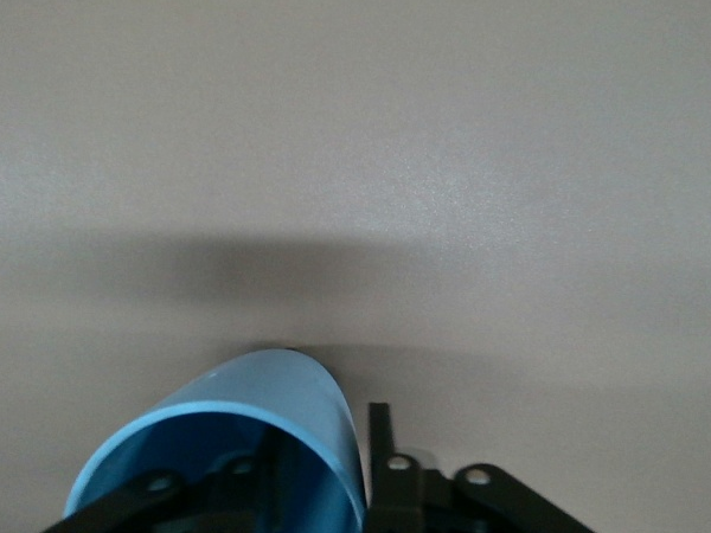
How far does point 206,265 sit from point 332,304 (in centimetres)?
6.2

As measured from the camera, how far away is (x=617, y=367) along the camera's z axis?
217mm

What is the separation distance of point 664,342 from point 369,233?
151 millimetres

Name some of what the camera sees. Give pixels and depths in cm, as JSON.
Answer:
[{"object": "cup", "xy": [271, 385], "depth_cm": 14.6}]

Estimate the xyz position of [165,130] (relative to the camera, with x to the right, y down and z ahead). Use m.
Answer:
(-0.088, -0.063, 0.212)

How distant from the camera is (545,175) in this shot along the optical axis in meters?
0.211

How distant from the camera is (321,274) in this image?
21.6cm

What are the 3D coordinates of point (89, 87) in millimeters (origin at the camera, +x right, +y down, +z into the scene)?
(-123, -83, 211)

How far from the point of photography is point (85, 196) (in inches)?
8.46

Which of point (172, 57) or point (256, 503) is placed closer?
point (256, 503)

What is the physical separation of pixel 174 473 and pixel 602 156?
213 mm

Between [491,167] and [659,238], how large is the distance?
0.286ft

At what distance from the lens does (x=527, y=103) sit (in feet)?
0.685

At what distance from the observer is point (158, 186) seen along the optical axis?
0.214 metres

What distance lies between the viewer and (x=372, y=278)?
0.708 ft

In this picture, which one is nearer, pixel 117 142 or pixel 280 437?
pixel 280 437

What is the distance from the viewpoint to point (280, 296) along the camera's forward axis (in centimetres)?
21.7
